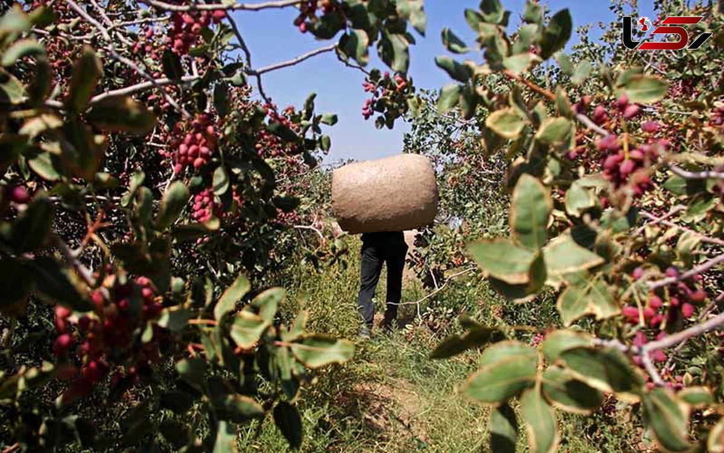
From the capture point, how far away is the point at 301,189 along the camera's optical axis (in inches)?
227

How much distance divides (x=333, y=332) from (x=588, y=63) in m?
3.28

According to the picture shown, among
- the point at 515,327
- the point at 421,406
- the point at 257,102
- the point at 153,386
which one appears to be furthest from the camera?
the point at 421,406

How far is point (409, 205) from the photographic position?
14.3ft

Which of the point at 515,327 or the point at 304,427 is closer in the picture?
the point at 515,327

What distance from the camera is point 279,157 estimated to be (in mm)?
3199

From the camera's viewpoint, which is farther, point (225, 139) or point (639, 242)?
point (225, 139)

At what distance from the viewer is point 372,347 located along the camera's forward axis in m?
3.96

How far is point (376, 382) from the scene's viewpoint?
3.75 meters

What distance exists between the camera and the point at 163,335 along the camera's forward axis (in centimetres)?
96

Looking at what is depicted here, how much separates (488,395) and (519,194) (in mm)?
274

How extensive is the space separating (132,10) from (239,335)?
2039 millimetres

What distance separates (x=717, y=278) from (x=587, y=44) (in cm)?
397

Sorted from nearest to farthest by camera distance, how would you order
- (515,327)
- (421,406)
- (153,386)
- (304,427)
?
(515,327)
(153,386)
(304,427)
(421,406)

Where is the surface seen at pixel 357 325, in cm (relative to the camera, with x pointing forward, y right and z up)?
(461, -4, -93)

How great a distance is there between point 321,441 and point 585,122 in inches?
91.7

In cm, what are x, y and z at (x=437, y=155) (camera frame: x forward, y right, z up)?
(593, 91, 86)

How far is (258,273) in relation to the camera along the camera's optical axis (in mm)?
3023

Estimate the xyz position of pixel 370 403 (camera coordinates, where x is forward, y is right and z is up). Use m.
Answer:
(3.43, 0.06, -1.23)

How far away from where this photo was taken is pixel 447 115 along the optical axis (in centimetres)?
542

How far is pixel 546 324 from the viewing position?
4.08 meters

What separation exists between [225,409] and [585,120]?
83 centimetres

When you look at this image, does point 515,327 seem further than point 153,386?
No
